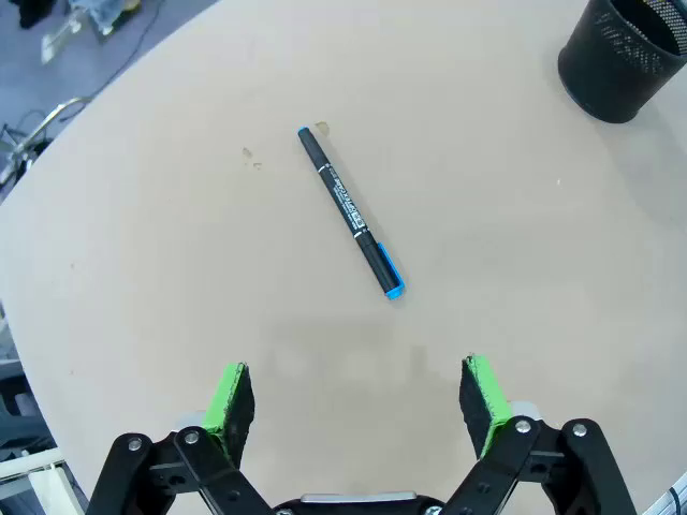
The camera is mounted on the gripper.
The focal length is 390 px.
Operator: How much distance lies between the surface at (351, 410) and the surface at (384, 88), point to point?
Robot: About 22 centimeters.
Operator: Say the depth of the surface at (53, 340).
Robot: It's about 28 centimeters away.
Operator: How far off is the surface at (384, 483) from the surface at (291, 304)?
Robot: About 14 centimeters, straight-line.
Operator: How far is the surface at (384, 88) from me, looking through this camera?
Robot: Around 26 centimeters.
Operator: Let me know the depth of the surface at (351, 410).
Robot: About 24 centimeters.
Operator: Say the depth of the surface at (150, 387).
Robot: Depth: 26 centimeters.
Operator: I'm wondering how far the surface at (53, 340) is from the surface at (150, 387).
Robot: Straight line: 12 centimeters.
Operator: please estimate depth for the surface at (291, 304)
Robot: Roughly 25 centimeters from the viewpoint.
